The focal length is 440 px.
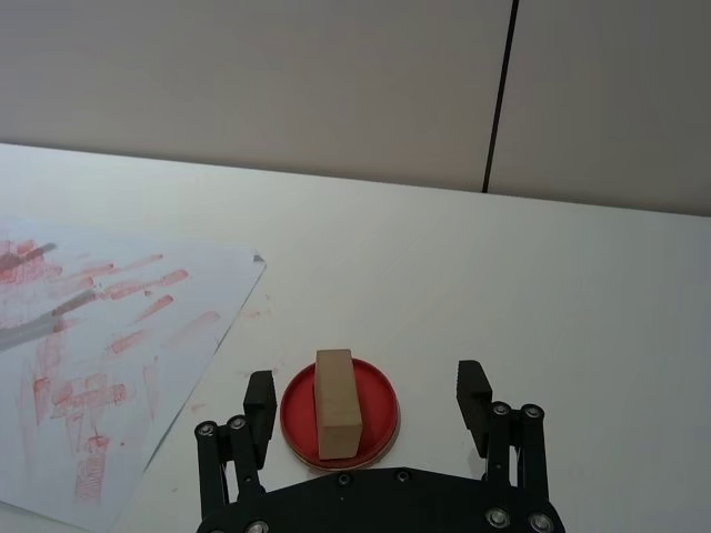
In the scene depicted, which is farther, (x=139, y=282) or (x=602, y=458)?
(x=139, y=282)

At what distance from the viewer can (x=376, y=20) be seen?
1.167ft

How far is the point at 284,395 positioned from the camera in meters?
0.25

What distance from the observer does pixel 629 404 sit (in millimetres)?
255

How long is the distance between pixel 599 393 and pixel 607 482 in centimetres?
5.4

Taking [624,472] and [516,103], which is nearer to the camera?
[624,472]

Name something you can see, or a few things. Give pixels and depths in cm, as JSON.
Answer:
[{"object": "stamp", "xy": [337, 402], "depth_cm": 21.4}, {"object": "round red dish", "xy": [380, 420], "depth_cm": 24.3}]

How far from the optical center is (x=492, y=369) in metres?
0.28

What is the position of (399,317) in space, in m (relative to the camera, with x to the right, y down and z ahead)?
(0.029, 0.035, 0.308)

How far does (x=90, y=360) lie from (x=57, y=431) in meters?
0.05

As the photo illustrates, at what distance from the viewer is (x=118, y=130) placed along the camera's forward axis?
0.47m

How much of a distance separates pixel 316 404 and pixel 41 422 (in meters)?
0.17

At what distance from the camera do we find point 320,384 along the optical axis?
0.22 meters

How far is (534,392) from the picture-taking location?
0.859ft

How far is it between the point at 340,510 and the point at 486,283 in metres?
0.25

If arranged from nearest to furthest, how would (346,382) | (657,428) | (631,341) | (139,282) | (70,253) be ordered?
(346,382) < (657,428) < (631,341) < (139,282) < (70,253)

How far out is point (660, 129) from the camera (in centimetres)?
35.7

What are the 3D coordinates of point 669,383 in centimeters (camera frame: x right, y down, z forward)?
(19.1, 7.2, 26.5)
